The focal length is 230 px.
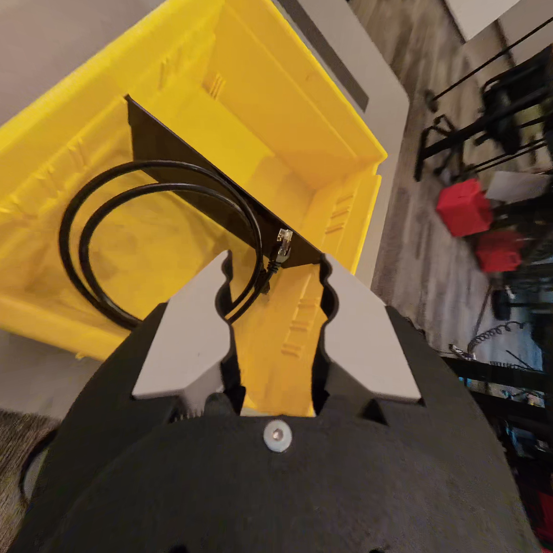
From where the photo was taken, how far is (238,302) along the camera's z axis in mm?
200

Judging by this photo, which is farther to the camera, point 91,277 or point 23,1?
point 23,1

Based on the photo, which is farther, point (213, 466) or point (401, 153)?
point (401, 153)

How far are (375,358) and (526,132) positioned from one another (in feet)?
11.599

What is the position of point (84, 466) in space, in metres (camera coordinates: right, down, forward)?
(-0.040, 0.039, 0.048)

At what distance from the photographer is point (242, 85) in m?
0.245

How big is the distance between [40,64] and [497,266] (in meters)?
3.484

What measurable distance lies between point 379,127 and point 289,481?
0.572 metres

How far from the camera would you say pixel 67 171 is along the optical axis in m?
0.137

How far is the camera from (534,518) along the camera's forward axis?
1.209 meters

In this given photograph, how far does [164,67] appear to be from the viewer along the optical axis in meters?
0.169

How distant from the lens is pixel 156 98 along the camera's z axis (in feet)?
0.604

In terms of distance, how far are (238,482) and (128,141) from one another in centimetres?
22.3

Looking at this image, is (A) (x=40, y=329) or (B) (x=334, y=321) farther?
(A) (x=40, y=329)

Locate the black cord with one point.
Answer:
(90, 215)

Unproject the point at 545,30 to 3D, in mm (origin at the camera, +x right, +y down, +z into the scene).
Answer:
(4273, -3920, 3691)

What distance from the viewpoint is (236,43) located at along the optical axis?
0.706 ft

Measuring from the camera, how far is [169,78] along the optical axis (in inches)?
7.22

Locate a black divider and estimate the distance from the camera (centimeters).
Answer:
(165, 146), 17.1 centimeters
